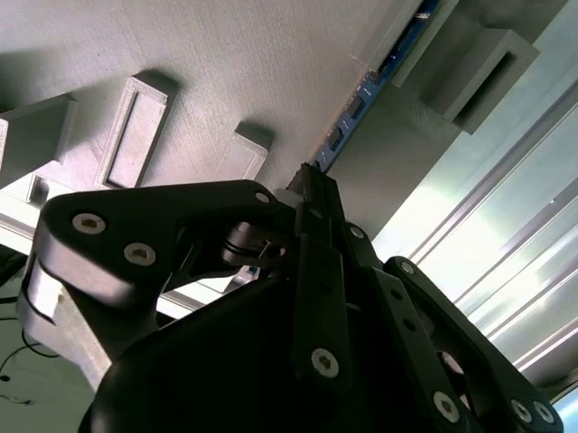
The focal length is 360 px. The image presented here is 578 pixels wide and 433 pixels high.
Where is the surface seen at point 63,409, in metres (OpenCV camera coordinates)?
(-0.956, 0.835, 1.507)

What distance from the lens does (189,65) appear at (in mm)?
150

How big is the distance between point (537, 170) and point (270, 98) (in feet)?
0.45

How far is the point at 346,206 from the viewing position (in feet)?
0.60

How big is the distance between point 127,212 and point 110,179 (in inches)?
3.80

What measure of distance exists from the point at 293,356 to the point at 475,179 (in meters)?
0.15

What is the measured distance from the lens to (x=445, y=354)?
0.10m

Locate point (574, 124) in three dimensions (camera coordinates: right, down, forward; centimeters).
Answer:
(13.4, -4.1, 16.5)

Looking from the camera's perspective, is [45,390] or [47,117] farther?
[45,390]

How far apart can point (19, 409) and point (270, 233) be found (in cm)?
195.6

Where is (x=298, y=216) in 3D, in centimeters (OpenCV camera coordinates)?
(0.3, 0.1, 11.7)

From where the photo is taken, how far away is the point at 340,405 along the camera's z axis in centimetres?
6.3

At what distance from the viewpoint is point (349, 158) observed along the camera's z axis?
0.17m

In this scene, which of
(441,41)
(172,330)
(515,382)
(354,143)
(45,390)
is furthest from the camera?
(45,390)

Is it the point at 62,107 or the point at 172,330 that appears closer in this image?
the point at 172,330

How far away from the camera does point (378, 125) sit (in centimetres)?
16.1

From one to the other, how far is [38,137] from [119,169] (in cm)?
3.4

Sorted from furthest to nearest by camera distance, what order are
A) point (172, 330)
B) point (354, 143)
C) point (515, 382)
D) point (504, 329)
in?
point (504, 329), point (354, 143), point (515, 382), point (172, 330)

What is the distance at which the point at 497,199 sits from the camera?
7.25 inches

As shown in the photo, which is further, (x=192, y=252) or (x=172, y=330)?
(x=192, y=252)

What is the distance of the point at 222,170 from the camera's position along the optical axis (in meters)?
0.16

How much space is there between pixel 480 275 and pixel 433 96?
0.12 metres

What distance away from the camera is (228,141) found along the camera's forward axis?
0.17 metres
